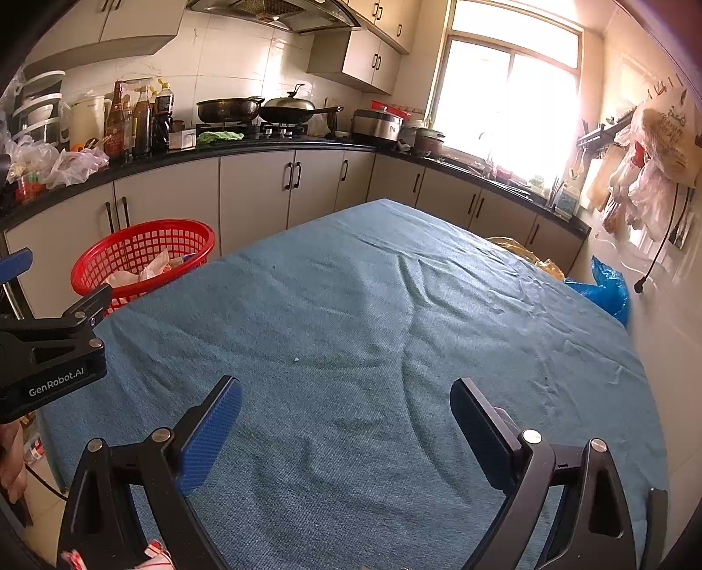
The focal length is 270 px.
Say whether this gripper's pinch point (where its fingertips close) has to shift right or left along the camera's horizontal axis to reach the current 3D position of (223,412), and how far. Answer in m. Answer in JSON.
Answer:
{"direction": "left", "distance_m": 0.046}

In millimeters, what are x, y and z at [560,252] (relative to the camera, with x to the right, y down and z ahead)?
(1245, -288, 1171)

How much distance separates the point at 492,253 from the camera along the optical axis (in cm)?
47.0

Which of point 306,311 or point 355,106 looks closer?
point 306,311

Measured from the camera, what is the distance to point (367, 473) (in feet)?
0.436

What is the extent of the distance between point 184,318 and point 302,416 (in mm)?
128

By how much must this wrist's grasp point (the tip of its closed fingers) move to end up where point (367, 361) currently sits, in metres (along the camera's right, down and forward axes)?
(0.016, 0.009, 0.074)

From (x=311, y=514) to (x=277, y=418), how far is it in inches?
2.50

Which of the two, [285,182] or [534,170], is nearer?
[285,182]

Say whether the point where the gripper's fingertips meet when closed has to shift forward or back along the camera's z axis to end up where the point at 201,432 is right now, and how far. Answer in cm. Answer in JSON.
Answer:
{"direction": "back", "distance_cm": 6.1}

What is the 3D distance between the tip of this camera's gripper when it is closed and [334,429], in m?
0.050

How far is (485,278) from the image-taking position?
372 millimetres

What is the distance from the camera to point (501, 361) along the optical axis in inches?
9.06

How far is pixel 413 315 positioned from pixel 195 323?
0.202 meters

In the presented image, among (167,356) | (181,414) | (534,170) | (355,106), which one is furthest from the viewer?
(355,106)

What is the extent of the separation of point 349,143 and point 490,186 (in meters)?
0.854

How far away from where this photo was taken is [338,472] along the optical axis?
0.131m

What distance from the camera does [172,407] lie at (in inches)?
5.32

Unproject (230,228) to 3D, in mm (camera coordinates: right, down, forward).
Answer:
(-461, -295, 970)

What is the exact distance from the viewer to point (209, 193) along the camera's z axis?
0.805 m

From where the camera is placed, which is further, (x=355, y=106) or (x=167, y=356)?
(x=355, y=106)

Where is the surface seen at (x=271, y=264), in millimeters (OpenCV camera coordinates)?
(-81, -42, 284)

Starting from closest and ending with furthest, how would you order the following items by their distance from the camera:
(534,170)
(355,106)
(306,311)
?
1. (306,311)
2. (534,170)
3. (355,106)

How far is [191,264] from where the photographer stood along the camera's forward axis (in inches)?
9.73

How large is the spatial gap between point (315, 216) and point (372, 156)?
614 mm

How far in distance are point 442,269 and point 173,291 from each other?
1.088ft

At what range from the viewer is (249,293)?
239mm
